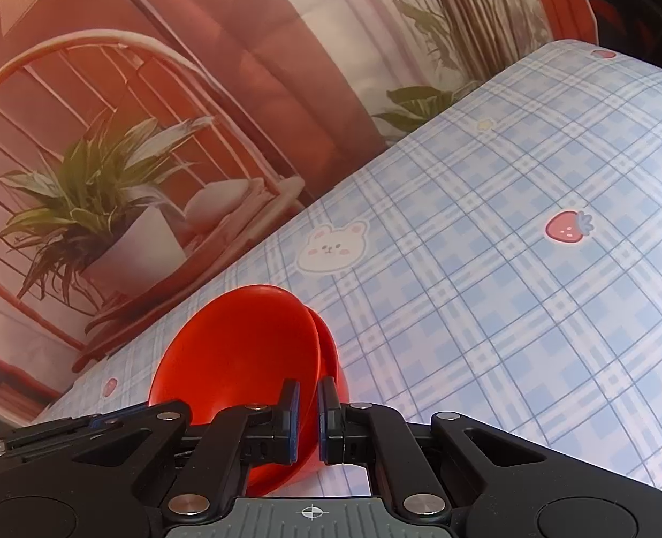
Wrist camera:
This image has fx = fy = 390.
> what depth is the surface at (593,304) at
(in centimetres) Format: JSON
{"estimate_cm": 17.7}
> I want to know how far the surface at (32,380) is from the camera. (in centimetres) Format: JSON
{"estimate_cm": 51.6}
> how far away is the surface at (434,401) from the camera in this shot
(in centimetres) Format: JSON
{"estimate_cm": 19.9}
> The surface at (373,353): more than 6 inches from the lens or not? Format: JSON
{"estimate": true}
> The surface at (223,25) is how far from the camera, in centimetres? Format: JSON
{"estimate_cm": 33.0}
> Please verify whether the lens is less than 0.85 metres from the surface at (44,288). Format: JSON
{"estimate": true}
